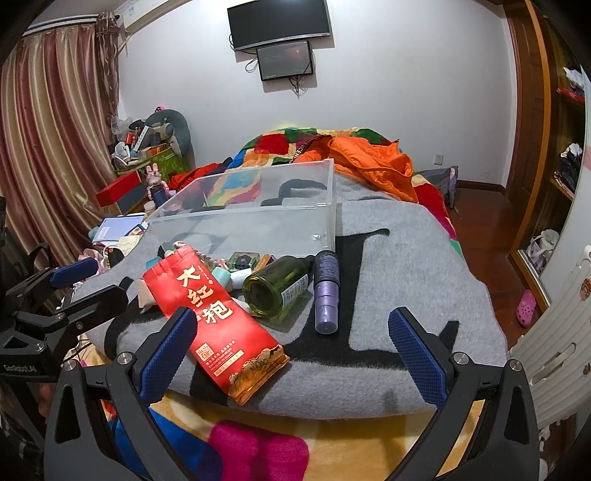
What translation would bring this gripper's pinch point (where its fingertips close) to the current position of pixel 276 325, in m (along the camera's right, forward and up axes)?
(-0.014, 0.071, -0.036)

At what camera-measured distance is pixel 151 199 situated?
1211 millimetres

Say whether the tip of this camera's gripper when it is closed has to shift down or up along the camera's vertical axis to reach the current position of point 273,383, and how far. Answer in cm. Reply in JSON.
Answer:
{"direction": "down", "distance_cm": 6.9}

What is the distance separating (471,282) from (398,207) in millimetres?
180

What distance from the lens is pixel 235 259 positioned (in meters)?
0.274

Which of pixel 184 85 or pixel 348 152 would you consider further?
pixel 184 85

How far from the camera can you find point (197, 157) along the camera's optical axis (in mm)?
1927

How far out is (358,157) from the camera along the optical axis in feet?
1.790

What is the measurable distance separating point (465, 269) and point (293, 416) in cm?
25.2

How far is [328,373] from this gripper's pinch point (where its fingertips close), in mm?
72

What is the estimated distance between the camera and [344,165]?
0.575m

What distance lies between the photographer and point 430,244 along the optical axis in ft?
0.854

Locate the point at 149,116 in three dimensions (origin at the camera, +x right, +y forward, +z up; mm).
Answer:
(-1377, 1639, 1255)

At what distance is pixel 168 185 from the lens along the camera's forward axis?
1.308m

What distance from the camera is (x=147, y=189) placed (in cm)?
124.9

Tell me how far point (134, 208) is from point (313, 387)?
142.3 centimetres

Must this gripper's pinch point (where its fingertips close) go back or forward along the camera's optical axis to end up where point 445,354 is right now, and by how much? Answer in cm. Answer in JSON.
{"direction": "back", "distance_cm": 6.6}

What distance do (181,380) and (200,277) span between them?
0.096 meters

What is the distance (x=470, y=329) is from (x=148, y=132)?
2255 millimetres

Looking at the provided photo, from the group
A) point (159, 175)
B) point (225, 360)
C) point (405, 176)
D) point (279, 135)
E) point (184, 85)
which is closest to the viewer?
point (225, 360)

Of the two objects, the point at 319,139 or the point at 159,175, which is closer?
the point at 319,139

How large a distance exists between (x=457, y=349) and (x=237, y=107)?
200.4 centimetres

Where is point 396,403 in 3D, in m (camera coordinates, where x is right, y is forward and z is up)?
(0.078, 0.125, -0.117)

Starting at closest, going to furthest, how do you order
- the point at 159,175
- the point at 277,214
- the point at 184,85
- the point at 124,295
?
1. the point at 124,295
2. the point at 277,214
3. the point at 159,175
4. the point at 184,85

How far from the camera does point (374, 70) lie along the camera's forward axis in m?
1.259

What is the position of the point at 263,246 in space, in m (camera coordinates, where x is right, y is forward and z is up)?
(-0.033, 0.272, -0.001)

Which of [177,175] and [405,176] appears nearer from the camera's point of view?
[405,176]
